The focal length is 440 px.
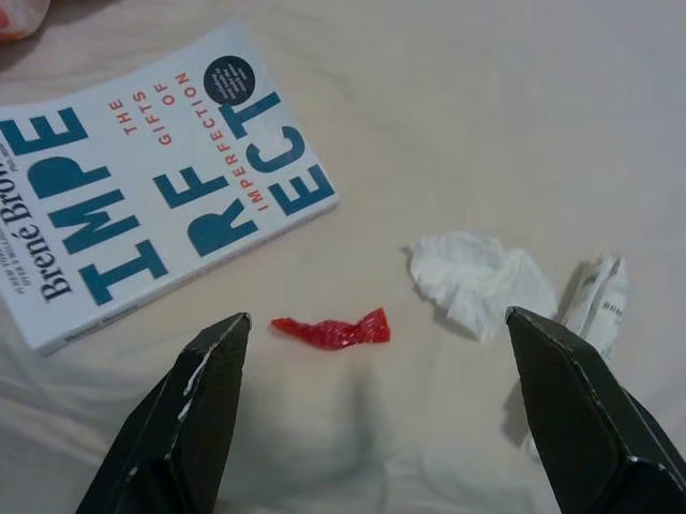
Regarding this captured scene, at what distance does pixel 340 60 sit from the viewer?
1.234 ft

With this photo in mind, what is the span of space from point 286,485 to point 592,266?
0.767 feet

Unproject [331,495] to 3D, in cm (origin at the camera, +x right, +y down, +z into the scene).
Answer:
(-0.8, 12.6, 22.9)

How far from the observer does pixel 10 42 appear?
1.080 feet

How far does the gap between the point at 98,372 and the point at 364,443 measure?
0.474 feet

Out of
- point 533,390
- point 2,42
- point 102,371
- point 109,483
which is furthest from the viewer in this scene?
point 2,42

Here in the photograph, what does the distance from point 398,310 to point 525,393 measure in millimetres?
154

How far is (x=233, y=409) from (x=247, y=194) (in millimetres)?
194

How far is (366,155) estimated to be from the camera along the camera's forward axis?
320 millimetres

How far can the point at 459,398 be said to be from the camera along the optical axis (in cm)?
23.2

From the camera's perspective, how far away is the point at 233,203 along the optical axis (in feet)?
0.878

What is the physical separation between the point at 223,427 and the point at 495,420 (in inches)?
7.13

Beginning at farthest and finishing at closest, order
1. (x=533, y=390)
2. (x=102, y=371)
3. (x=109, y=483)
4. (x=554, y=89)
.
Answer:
(x=554, y=89)
(x=102, y=371)
(x=533, y=390)
(x=109, y=483)

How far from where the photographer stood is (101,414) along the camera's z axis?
0.238 m

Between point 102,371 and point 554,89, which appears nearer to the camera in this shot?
point 102,371

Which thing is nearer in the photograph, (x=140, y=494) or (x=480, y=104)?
(x=140, y=494)

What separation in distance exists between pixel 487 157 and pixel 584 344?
0.270m

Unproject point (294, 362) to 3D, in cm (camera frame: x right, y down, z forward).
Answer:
(-2.8, 5.7, 23.4)

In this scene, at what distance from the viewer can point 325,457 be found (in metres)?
0.225

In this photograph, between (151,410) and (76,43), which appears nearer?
(151,410)

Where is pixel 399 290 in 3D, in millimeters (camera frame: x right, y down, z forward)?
(31, 20, 260)

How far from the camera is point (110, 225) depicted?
0.799 ft

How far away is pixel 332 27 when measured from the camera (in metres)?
0.400
